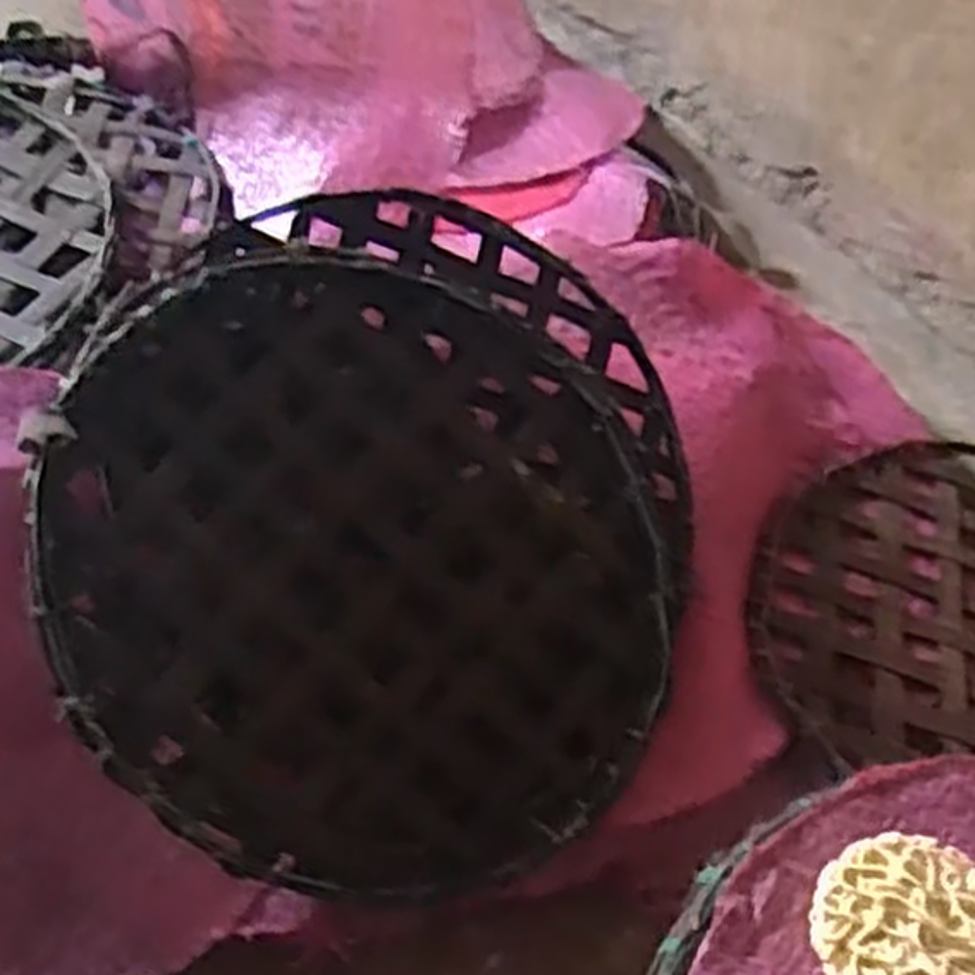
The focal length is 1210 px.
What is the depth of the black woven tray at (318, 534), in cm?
64.8
